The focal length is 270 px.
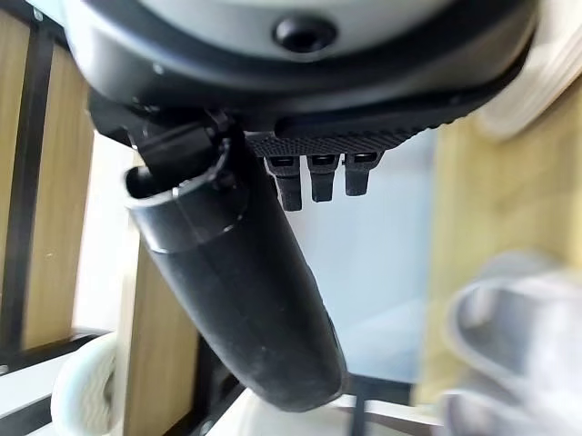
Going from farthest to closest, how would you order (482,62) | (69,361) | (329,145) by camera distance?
1. (69,361)
2. (329,145)
3. (482,62)

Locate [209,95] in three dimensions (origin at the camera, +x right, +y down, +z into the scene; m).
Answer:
(-0.014, -0.023, 0.048)

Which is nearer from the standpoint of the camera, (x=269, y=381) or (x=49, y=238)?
(x=269, y=381)

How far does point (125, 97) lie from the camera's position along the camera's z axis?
0.050 m

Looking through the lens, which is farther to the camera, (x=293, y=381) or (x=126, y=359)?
(x=126, y=359)

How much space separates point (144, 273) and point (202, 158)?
197 mm

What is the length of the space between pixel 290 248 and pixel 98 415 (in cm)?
23.9

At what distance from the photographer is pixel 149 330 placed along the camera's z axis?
222mm

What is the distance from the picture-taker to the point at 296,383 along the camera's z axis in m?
0.082

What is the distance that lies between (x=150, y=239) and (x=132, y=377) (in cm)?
21.3

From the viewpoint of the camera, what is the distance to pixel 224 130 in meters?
0.053

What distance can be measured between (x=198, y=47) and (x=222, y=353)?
2.73 inches

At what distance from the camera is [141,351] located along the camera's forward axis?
216mm

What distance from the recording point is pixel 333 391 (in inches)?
3.52

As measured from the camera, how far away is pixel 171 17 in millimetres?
36

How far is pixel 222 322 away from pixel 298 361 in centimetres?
2.7

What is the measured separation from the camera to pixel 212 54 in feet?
0.135

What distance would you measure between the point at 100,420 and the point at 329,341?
225mm

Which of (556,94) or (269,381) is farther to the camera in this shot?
(556,94)

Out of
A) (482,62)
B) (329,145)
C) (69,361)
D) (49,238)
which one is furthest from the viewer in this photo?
(49,238)

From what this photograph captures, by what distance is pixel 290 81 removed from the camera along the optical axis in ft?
0.147

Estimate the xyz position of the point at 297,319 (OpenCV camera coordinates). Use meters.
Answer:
(0.002, 0.025, 0.072)

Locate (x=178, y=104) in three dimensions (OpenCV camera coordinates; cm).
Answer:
(-2.0, -2.2, 5.0)
